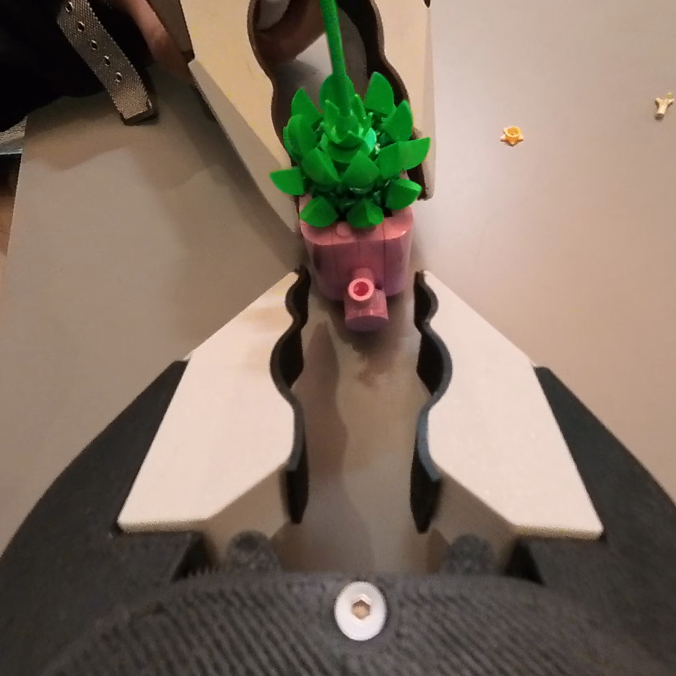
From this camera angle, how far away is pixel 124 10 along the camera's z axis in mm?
209

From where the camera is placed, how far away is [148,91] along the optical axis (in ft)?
0.793

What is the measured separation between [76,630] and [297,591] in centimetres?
2.7

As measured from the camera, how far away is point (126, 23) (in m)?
0.221

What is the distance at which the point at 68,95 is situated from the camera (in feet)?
0.827

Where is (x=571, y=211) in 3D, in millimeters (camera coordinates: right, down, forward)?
(102, -55, 177)

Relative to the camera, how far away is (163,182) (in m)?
0.221

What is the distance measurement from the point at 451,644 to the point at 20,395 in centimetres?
20.1

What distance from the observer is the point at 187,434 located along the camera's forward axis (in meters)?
0.079

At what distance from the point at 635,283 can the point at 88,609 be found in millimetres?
189

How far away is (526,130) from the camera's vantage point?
196mm

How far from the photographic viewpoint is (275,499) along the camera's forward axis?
0.072 metres

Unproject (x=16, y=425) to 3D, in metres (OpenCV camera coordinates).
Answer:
(-0.128, 0.034, 0.185)

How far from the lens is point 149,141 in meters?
0.233

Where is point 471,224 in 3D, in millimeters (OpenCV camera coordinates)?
(59, -51, 183)
